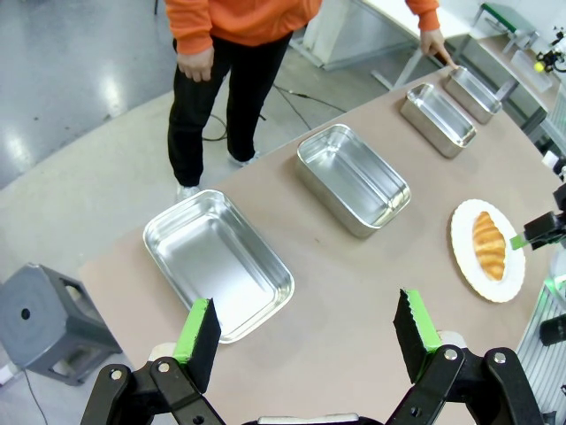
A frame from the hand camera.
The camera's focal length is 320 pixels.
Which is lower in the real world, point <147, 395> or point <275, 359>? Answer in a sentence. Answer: Point <275, 359> is lower.
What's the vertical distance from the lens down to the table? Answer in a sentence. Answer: It's 43.1 cm up.
